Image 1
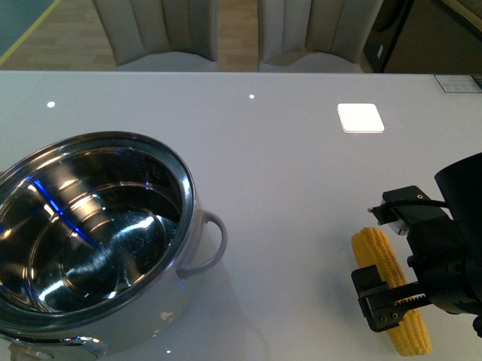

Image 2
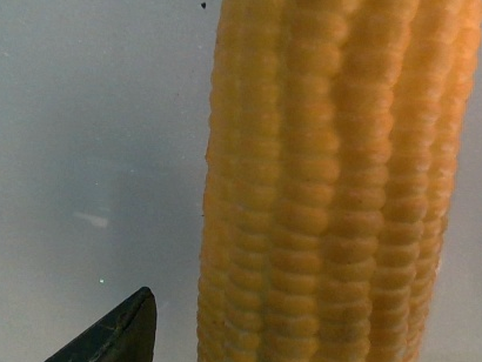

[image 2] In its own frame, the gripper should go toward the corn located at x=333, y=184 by 0.004 m left and 0.035 m up.
